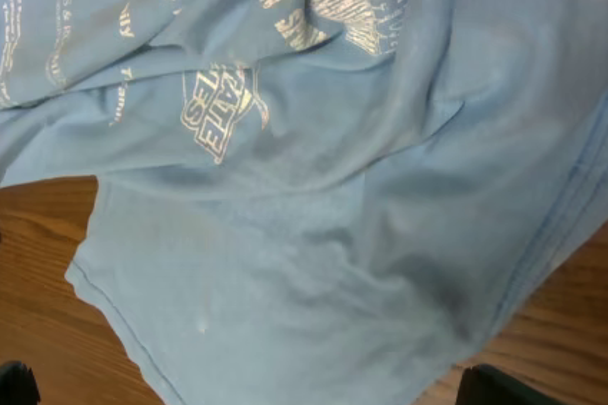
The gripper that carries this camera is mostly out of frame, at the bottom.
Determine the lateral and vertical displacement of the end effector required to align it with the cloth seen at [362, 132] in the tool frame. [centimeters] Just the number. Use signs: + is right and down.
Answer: 5, -2
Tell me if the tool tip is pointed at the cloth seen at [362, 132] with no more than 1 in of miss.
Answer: No.
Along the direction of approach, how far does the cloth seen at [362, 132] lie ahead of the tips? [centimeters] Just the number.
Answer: 13
